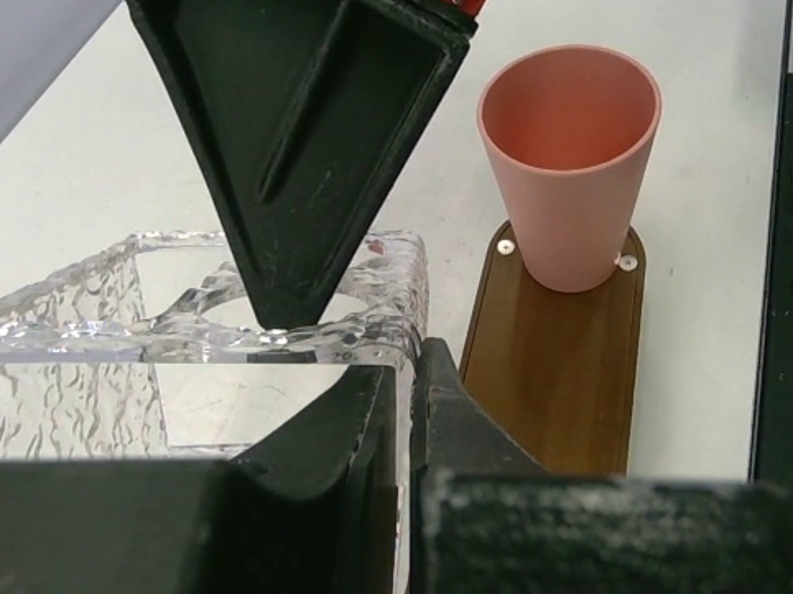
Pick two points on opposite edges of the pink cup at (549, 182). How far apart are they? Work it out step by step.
Actual size ≈ 12.8 cm
Edges: (526, 265), (588, 46)
Apparent size = √((588 - 526)² + (265 - 46)²) = 228 px
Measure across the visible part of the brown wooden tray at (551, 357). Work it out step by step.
Actual size ≈ 9.9 cm
Edges: (468, 340), (635, 355)
Apparent size = √((635 - 468)² + (355 - 340)²) = 168 px
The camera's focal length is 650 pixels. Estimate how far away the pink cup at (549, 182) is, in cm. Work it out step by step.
Depth = focal length · actual size / apparent size = 650 · 12.8 / 228 = 36.5 cm
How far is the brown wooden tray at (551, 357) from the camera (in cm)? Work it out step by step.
Depth = focal length · actual size / apparent size = 650 · 9.9 / 168 = 38.3 cm
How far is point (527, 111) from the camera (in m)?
0.352
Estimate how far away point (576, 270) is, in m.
0.375
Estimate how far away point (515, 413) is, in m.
0.369
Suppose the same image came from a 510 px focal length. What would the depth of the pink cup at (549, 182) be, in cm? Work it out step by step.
Depth = focal length · actual size / apparent size = 510 · 12.8 / 228 = 28.6 cm
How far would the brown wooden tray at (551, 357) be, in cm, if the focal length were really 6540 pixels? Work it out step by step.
Depth = focal length · actual size / apparent size = 6540 · 9.9 / 168 = 385.4 cm
